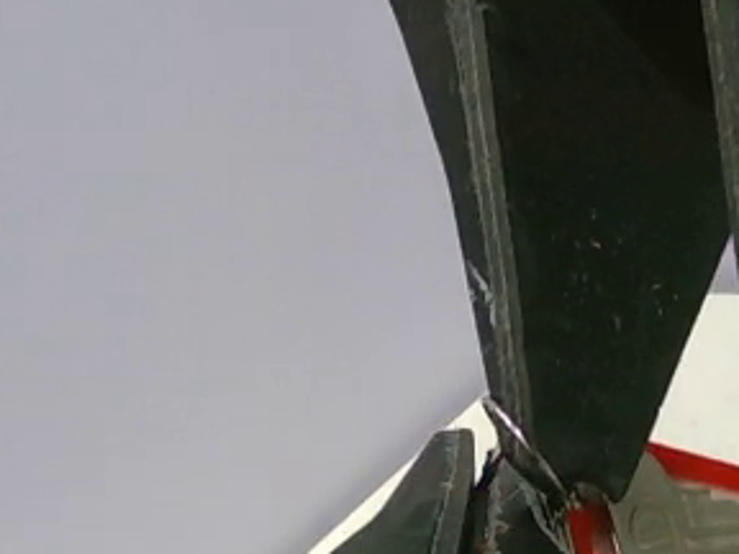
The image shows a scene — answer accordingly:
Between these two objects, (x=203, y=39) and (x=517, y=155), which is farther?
(x=203, y=39)

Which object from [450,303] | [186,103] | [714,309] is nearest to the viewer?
[186,103]

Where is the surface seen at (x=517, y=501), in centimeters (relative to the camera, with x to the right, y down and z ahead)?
(1.7, 2.6, 11.4)

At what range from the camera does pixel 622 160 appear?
0.425 feet

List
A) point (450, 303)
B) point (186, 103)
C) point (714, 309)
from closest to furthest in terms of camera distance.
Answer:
point (186, 103), point (714, 309), point (450, 303)

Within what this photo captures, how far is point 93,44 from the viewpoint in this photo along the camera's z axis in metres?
0.75

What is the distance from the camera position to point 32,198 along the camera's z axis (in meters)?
0.73

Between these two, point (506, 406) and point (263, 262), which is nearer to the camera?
point (506, 406)

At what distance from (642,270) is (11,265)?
65.5cm

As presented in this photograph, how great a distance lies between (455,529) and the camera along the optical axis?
105 millimetres

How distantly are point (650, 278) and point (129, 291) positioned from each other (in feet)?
2.21

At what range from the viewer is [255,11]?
32.46 inches

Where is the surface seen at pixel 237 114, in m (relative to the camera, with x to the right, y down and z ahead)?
(-0.100, -0.126, 0.818)

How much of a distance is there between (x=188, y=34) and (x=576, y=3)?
69.8 cm

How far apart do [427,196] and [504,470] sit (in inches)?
31.82

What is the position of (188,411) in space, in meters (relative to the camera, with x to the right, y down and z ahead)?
(-0.137, 0.105, 0.799)

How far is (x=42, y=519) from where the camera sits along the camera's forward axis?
738 millimetres

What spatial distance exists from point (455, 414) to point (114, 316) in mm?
337

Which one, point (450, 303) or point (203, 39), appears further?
point (450, 303)

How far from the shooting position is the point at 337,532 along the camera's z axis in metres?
0.85

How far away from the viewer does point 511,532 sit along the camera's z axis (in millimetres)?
103

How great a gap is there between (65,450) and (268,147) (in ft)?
0.91

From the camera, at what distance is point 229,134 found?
814mm
